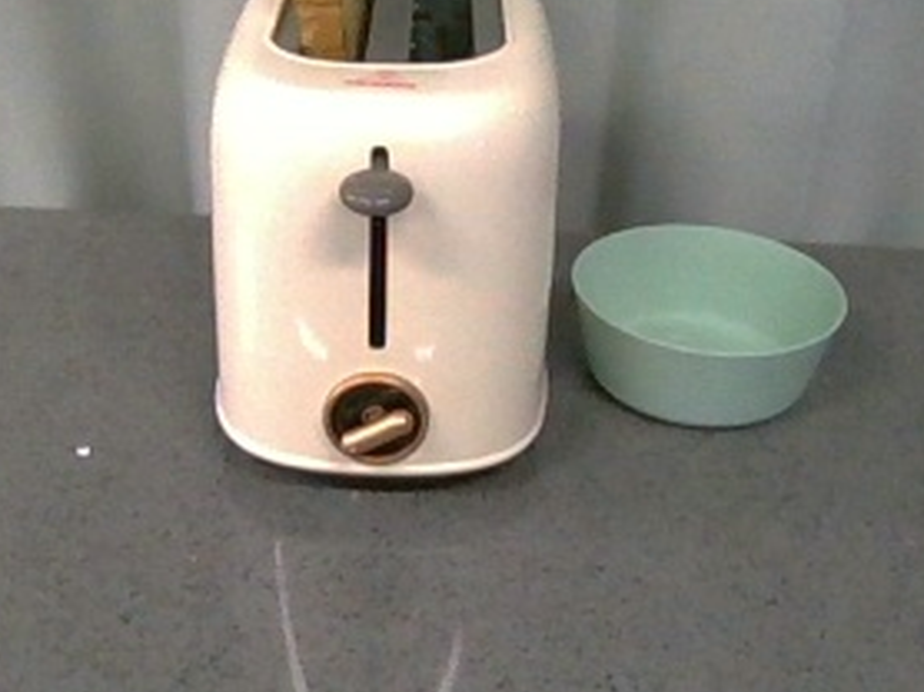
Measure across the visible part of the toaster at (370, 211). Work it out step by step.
Actual span ≈ 12.2 cm
Edges: (214, 211), (553, 211)
Apparent span = 553 − 214 = 339 px
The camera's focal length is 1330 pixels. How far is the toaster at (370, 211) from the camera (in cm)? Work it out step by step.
Depth = focal length × actual span / apparent span = 1330 × 12.2 / 339 = 47.9 cm
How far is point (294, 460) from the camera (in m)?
0.516
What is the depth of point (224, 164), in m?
0.471
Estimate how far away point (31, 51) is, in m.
0.714
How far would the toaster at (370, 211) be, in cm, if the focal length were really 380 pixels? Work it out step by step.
Depth = focal length × actual span / apparent span = 380 × 12.2 / 339 = 13.7 cm
